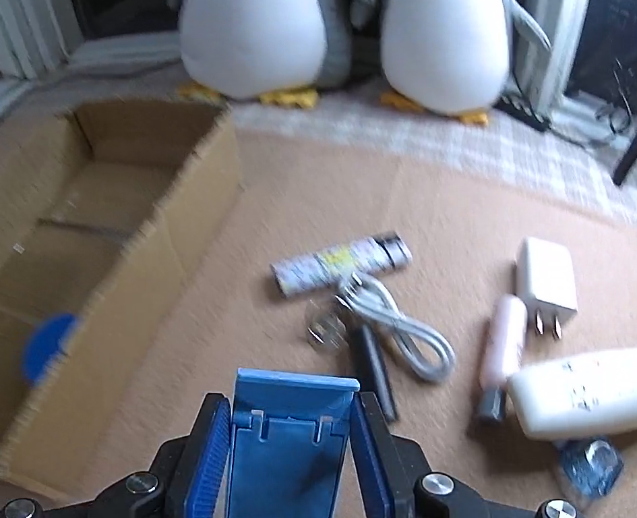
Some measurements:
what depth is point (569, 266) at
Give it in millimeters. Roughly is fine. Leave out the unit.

229

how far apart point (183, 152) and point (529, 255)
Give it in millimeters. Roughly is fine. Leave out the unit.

258

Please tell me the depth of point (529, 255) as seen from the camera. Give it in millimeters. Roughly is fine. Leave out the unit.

234

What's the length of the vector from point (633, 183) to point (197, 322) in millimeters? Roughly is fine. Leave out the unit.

419

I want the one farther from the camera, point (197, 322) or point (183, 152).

point (183, 152)

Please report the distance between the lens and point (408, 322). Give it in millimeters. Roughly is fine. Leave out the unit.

211

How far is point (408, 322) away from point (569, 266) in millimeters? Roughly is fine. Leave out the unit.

117

